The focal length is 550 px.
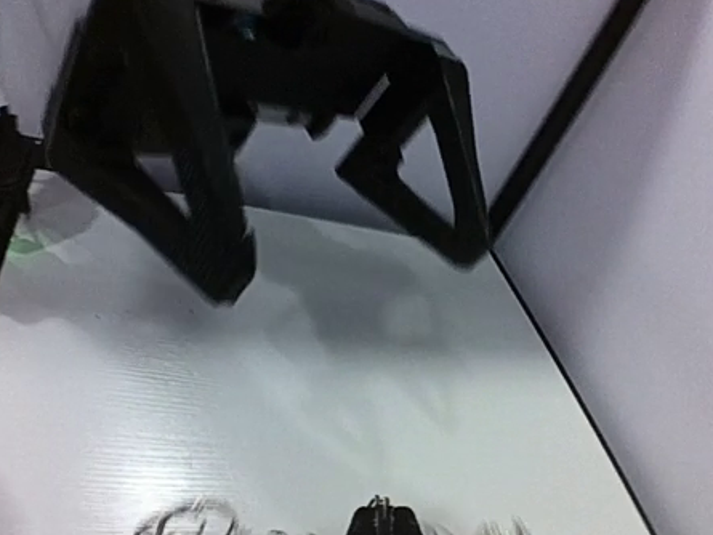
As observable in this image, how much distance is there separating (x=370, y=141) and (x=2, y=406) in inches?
14.90

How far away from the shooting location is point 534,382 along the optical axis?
0.69 metres

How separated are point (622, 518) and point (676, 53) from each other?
24.38 inches

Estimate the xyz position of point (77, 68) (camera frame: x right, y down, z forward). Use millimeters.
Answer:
(-71, -50, 120)

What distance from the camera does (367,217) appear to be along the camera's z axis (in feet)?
2.79

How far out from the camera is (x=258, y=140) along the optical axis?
2.321ft

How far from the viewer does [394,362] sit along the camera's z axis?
0.62 m

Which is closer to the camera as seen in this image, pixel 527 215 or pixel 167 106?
pixel 167 106

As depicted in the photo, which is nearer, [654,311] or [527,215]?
[654,311]

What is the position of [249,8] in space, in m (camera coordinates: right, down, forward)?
(-0.033, -0.077, 0.151)

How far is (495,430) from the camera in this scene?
594 millimetres

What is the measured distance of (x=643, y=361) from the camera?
0.64 m

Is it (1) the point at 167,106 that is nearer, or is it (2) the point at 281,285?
(1) the point at 167,106

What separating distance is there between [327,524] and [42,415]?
0.832 feet

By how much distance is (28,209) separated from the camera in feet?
1.80

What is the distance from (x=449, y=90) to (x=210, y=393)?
38.8 centimetres

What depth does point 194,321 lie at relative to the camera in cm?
54.0

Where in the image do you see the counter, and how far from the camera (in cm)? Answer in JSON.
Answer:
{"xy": [287, 393], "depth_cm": 52.2}
